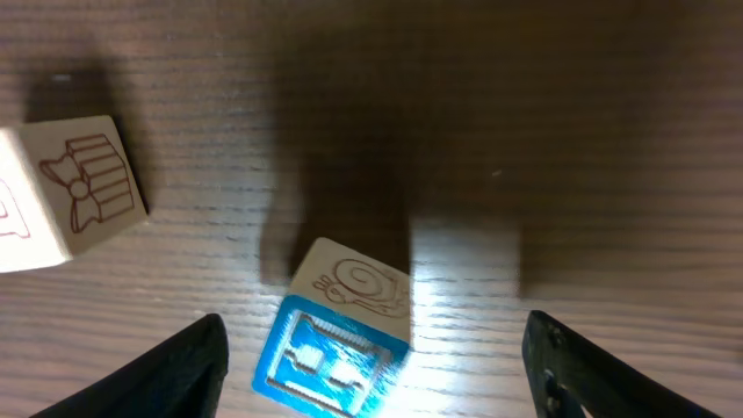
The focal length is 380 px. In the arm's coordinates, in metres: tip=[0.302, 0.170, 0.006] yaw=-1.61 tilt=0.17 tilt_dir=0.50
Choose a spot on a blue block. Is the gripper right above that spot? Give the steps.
Blue block: pixel (329, 367)
Where the gripper would land: (367, 345)
Gap right in the picture ≈ -0.007 m
Gap up in the picture ≈ 0.003 m
Picture right, in the arm's axes = (cos(yaw), sin(yaw)) = (cos(-1.61), sin(-1.61)) = (-0.039, -0.999)
Picture up, in the arm's axes = (-sin(yaw), cos(yaw)) = (0.999, -0.039)
Move = gap right × picture right + gap up × picture up = -0.007 × (-0.039, -0.999) + 0.003 × (0.999, -0.039) = (0.003, 0.007) m
Target = tip + move = (0.302, 0.170) + (0.003, 0.007) = (0.305, 0.177) m
Distance to move = √(0.003² + 0.007²) = 0.008 m
Lined up (within 0.02 m)? 0.008 < 0.02, so yes
